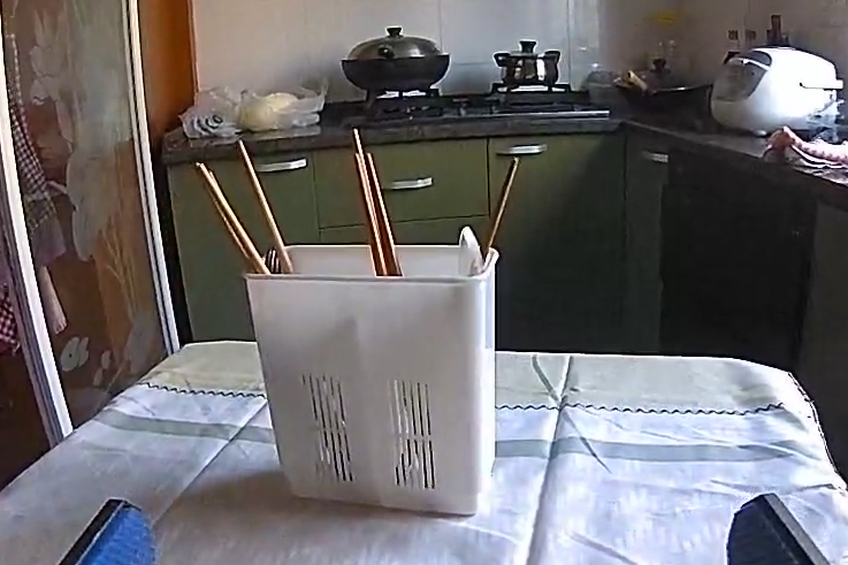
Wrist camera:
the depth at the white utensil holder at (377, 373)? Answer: 40.4 centimetres.
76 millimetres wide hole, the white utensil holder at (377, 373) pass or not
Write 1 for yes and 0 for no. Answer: 0
